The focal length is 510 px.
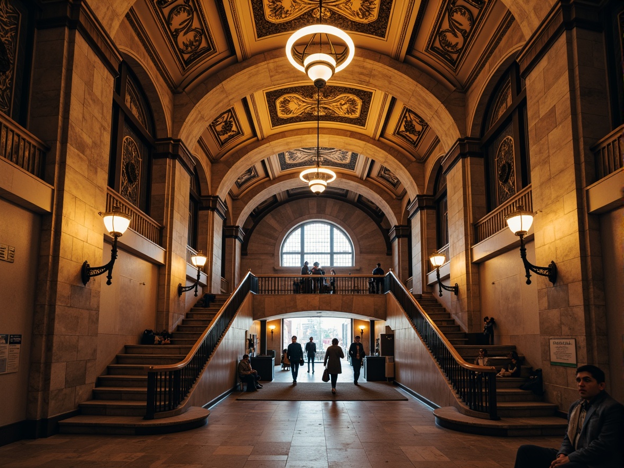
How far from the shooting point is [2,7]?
7.27 metres

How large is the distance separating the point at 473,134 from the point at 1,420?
472 inches

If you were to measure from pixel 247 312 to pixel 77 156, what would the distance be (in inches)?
380

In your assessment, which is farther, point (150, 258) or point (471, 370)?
point (150, 258)

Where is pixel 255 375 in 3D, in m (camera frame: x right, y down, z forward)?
(-1.54, 3.82, 13.76)

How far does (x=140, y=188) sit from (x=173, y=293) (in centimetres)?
278

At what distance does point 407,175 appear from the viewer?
18893mm

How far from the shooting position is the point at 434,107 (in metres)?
14.1

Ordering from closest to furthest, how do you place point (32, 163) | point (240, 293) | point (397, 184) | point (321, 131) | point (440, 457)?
point (440, 457) < point (32, 163) < point (240, 293) < point (321, 131) < point (397, 184)

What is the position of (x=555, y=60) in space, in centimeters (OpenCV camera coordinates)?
(395, -282, 828)

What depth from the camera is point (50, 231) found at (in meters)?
7.29

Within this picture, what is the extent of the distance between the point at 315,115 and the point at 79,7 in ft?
35.9

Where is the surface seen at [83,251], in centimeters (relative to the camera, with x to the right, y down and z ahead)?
(-358, 27, 798)

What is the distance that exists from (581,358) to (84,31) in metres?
8.97

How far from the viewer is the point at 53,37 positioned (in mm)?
7771

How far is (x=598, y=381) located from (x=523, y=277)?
7193 mm

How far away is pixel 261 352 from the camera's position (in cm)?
2517

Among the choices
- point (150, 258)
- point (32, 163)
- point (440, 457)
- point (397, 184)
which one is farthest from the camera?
point (397, 184)

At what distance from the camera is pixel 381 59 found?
44.7ft

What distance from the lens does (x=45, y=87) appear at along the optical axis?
7.68m

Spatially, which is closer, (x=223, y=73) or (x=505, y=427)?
(x=505, y=427)

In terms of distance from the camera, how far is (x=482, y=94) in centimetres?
1271

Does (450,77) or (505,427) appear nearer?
(505,427)
